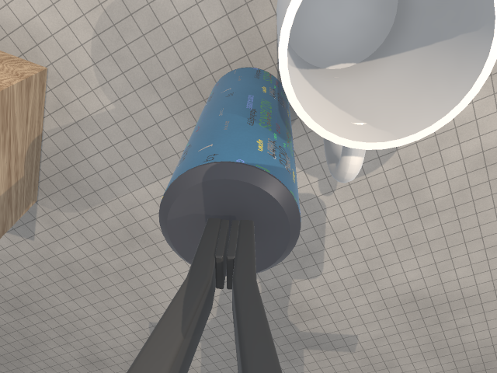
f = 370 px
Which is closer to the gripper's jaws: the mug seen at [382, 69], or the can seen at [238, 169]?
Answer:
can
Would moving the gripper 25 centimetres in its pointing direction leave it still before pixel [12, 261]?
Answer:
No.
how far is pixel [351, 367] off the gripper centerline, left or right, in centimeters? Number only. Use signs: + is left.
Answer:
-10.8
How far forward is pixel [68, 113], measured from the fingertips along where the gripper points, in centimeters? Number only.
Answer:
14.0
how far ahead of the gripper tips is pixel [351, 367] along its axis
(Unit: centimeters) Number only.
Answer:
13.6
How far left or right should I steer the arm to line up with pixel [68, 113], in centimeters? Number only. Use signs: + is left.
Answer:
12.8
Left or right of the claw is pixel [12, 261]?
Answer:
left
